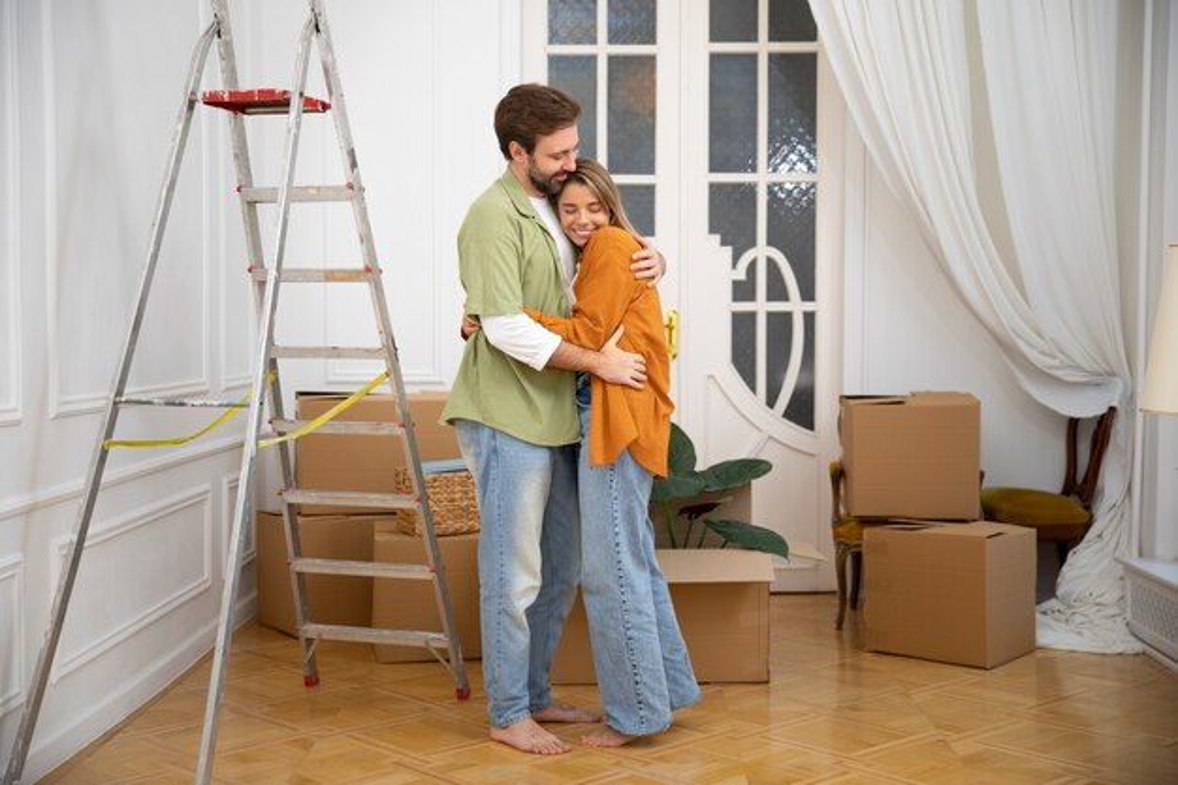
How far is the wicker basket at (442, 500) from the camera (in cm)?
414.1
